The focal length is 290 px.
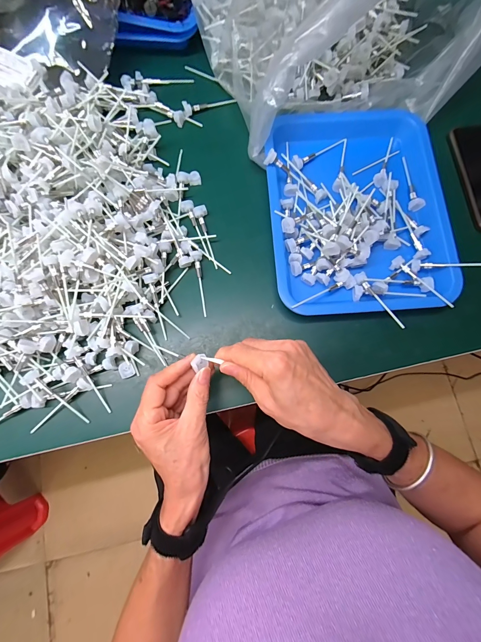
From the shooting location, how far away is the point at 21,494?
1010 mm

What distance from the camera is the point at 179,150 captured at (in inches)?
16.65

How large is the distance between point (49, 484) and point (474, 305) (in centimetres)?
131.1

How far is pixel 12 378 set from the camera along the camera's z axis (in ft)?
1.092

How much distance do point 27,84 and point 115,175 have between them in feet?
0.710

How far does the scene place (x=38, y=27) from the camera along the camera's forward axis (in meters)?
0.415

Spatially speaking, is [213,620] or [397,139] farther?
[397,139]

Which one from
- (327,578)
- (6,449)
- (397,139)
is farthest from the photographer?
(397,139)

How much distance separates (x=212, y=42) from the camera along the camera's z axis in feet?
1.390

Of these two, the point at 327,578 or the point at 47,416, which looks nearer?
the point at 327,578

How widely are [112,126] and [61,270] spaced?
0.723ft

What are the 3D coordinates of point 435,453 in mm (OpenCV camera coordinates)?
(193, 131, 283)

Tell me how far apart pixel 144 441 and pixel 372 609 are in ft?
0.650

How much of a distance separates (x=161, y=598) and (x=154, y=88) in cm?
64.0

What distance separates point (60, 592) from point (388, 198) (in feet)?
4.855

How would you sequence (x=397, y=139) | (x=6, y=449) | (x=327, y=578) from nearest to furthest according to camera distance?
(x=327, y=578) → (x=6, y=449) → (x=397, y=139)

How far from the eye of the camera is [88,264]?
32.4 cm

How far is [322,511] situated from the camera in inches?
10.45

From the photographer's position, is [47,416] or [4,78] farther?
[4,78]

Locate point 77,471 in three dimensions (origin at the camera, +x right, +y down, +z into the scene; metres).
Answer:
(-0.586, 0.538, 1.027)

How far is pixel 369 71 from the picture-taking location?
16.69 inches

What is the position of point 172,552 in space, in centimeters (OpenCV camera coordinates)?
(-6.1, 20.8, 25.7)

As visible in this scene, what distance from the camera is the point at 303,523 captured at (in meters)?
0.261
